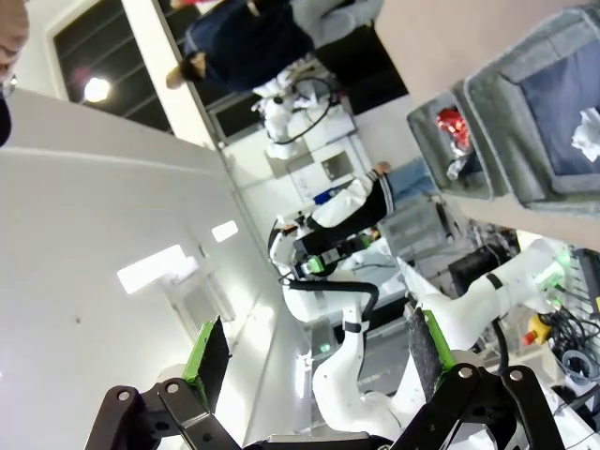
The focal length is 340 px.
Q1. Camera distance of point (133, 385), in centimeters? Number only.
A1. 179.7

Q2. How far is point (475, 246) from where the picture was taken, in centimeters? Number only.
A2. 313.6

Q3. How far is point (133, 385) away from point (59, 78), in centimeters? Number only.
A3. 486.3

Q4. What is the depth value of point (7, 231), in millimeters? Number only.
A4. 1314

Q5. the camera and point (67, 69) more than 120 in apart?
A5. Yes

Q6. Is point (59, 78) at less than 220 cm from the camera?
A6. No

